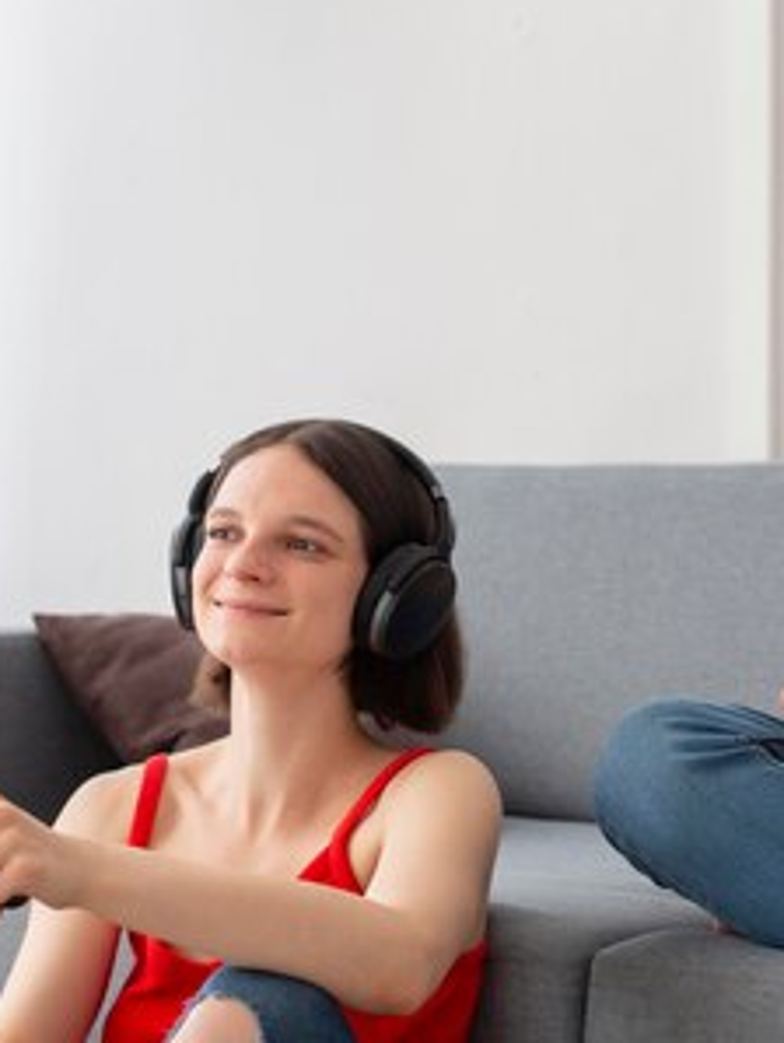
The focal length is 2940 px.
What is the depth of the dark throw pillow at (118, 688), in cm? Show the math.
Edge pixels: (34, 617), (225, 730)
Actual span ≈ 21.6 cm
Span in pixels = √((225 - 34)² + (730 - 617)²) = 222 px
Depth = focal length × actual span / span in pixels = 2940 × 21.6 / 222 = 286.1 cm
